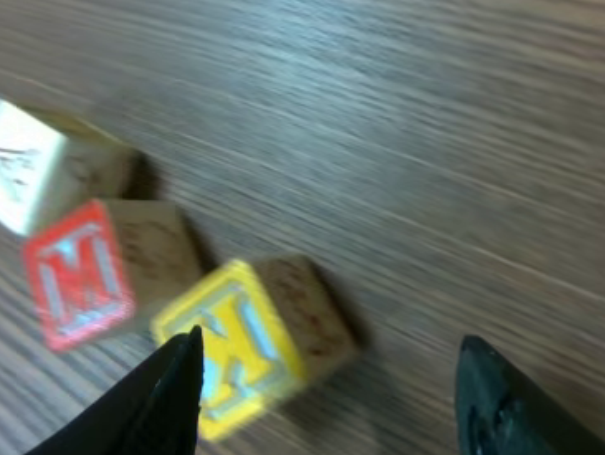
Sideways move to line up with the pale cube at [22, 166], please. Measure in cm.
About 8 cm left, I think.
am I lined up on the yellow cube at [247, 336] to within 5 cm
Yep
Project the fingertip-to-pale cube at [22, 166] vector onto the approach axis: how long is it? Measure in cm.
Something like 6 cm.
